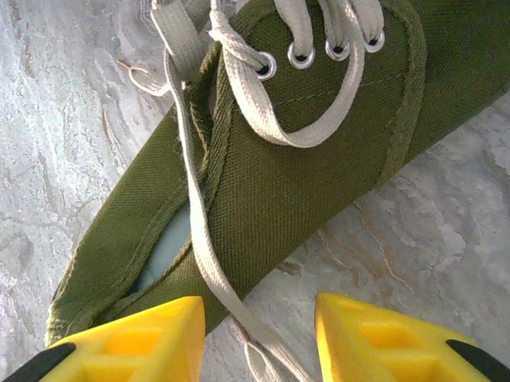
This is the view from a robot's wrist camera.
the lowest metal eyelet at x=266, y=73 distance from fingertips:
6.9 centimeters
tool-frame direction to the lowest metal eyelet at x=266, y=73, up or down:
up
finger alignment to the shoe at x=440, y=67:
5.7 centimeters right, 6.6 centimeters up
